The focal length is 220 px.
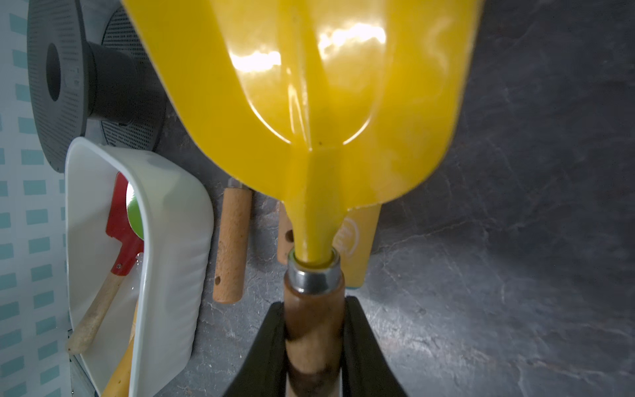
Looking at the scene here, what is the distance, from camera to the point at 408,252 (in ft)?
0.423

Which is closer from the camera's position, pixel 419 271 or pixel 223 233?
pixel 419 271

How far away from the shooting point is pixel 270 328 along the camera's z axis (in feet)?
0.258

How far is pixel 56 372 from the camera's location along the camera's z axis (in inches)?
21.68

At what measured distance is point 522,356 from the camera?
106mm

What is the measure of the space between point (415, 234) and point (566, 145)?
0.071 meters

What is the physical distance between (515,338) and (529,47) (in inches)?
4.94

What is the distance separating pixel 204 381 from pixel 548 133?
1.145ft

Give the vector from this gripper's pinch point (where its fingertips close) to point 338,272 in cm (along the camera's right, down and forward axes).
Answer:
(0.7, -2.7, -2.6)

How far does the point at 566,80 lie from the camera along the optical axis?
0.303 feet

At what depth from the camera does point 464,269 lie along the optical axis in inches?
4.54

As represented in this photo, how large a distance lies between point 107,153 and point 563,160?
0.281 m

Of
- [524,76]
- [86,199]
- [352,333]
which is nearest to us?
[352,333]

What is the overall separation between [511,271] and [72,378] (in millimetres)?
918

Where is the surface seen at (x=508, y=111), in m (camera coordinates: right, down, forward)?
(0.090, -0.035, 0.102)

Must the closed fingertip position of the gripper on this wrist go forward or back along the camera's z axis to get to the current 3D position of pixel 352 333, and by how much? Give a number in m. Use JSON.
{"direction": "back", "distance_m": 0.018}

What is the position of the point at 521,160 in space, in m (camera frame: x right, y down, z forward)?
(0.095, -0.013, 0.101)

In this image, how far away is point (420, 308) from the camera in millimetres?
128

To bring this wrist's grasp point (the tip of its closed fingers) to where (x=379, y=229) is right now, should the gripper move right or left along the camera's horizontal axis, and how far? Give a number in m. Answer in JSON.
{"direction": "right", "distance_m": 0.041}

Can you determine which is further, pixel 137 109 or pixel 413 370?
pixel 137 109

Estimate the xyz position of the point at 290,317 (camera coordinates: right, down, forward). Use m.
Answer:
(-0.007, 0.038, 0.072)

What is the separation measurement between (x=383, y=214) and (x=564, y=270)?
3.11 inches

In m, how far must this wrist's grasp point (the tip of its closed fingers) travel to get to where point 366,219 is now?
0.050

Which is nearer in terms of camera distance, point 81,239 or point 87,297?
point 81,239

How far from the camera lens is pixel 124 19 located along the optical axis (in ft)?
0.891

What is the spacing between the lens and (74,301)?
0.264 m

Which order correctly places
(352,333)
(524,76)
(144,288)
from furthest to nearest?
(144,288) > (524,76) > (352,333)
